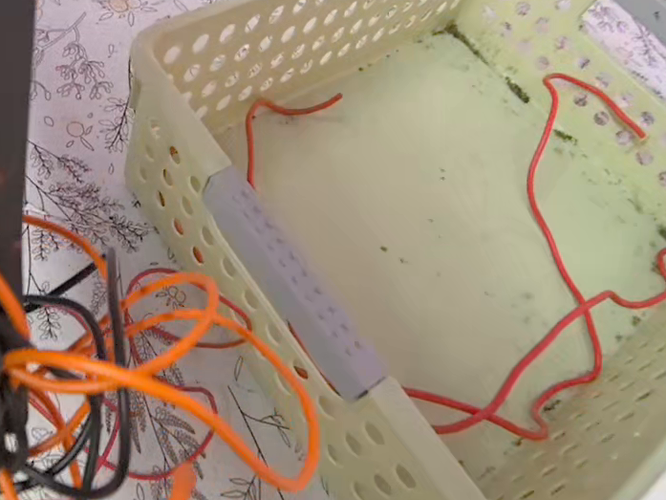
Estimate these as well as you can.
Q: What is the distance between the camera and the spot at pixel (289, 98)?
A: 0.367 m.
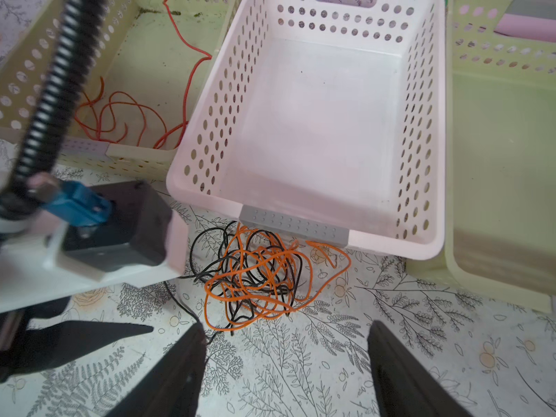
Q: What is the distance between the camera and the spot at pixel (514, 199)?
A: 0.243 m.
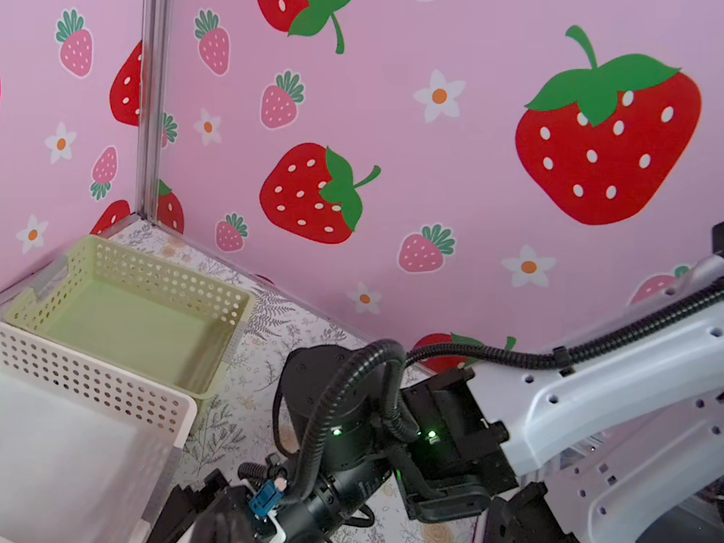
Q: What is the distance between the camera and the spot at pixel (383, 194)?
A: 0.785 m.
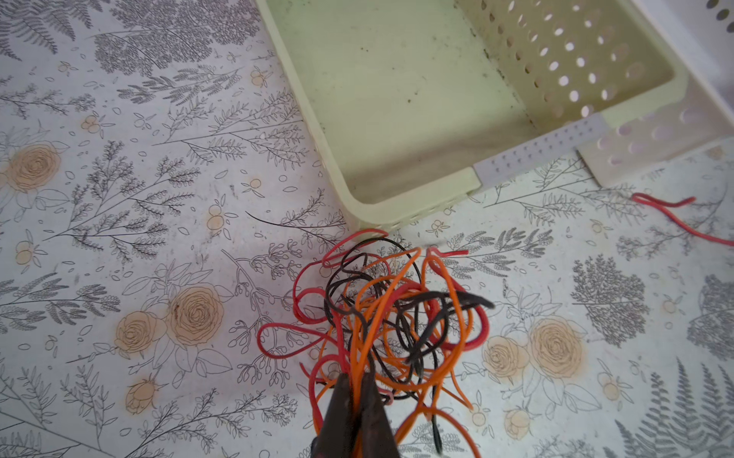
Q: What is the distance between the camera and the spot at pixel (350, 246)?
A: 0.199 m.
